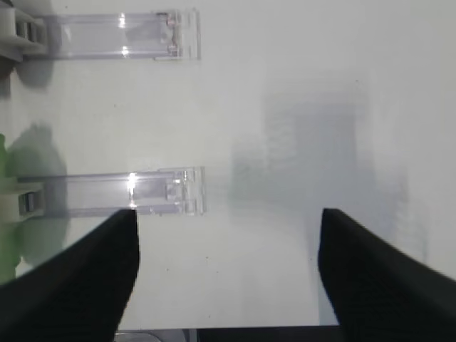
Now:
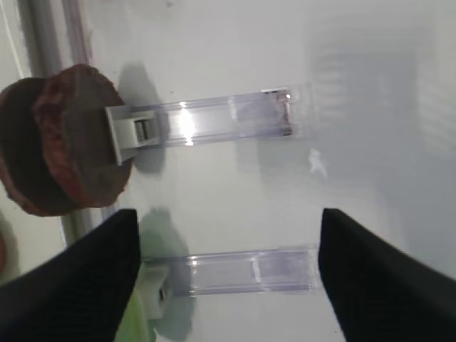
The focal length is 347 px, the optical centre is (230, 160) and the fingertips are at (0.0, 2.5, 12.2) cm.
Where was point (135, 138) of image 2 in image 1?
[14, 28]
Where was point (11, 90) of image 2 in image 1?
out of view
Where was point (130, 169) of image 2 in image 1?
[10, 71]
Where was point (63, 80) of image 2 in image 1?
out of view
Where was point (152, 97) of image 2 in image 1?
[46, 9]
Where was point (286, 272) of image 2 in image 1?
[163, 194]
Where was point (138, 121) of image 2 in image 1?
[23, 20]
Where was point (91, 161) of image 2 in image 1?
out of view
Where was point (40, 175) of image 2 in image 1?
out of view
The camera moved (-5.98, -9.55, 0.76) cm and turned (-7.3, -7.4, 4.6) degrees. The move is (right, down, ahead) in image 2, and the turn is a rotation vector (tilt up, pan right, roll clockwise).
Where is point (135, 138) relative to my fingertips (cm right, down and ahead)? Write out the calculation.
Same point in image 1: (14, 28)
Lens distortion: small
With the camera's turn undone = (14, 28) rotated by (7.3, 7.4, -4.6) degrees = (51, 2)
Disparity in y = 2 - 138 = -136 px
Pixels from centre = 2 - 160 = -158 px
Depth = (focal length * move down - pixels from centre * move ahead) / disparity = (347 * (-9.55) - (-158) * 0.76) / (-136) = (-3313.85 - (-120.08)) / (-136) = -3193.77 / (-136) = 23.5 cm
Right of the camera = (x - centre x) * depth / focal length = (135 - 230) * 23.5 / 347 = -6.4 cm
Down from the camera = (y - centre y) * depth / focal length = (138 - 160) * 23.5 / 347 = -1.5 cm
Offset = (right, down, depth) - fingertips = (-6.4, -1.5, 23.5) - (0.0, 2.5, 12.2) = (-6.4, -4.0, 11.3) cm
Would closing now pinch that exact spot? no
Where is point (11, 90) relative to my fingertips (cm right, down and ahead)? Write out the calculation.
Same point in image 1: out of view, so can't triangulate
Estimated depth: about 19.8 cm
Right of the camera: about -12.3 cm
Down from the camera: about -4.0 cm
Offset = (right, down, depth) - fingertips = (-12.3, -4.0, 19.8) - (0.0, 2.5, 12.2) = (-12.3, -6.5, 7.6) cm
Would closing now pinch that exact spot? no
